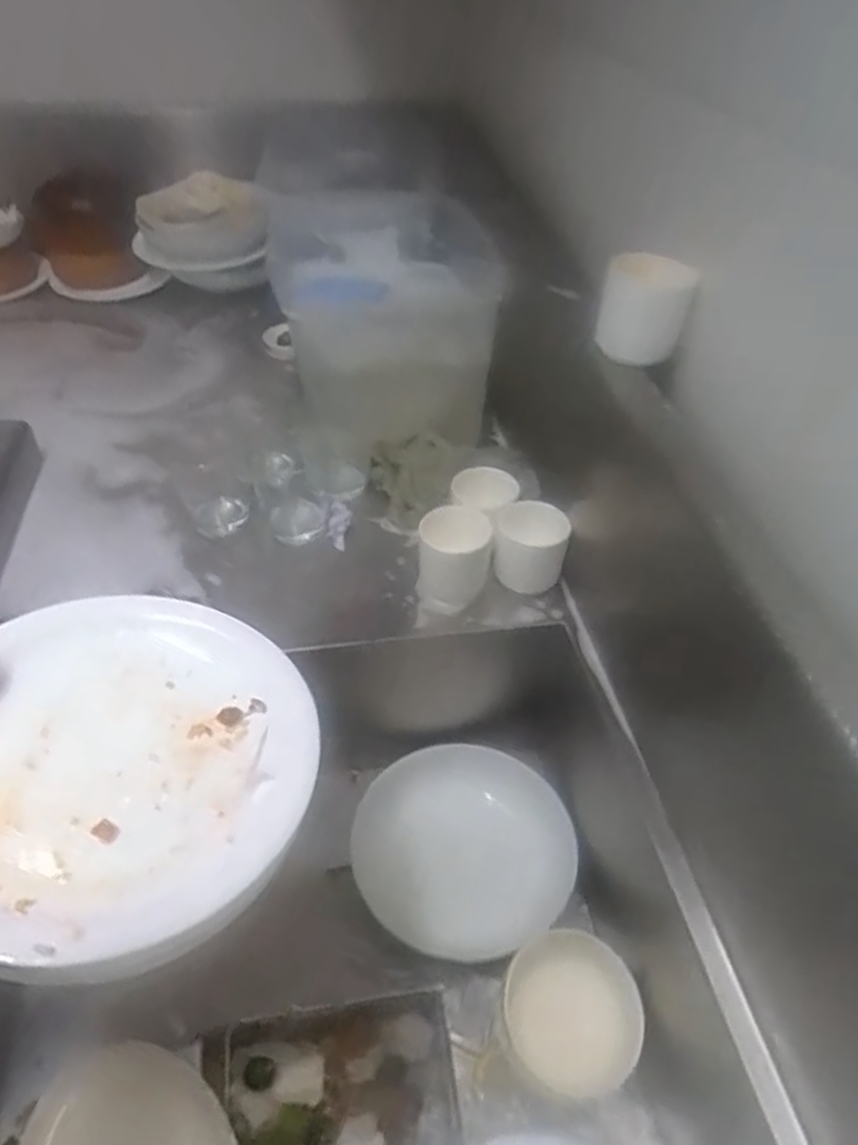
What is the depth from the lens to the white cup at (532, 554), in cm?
68.3
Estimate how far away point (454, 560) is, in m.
0.644
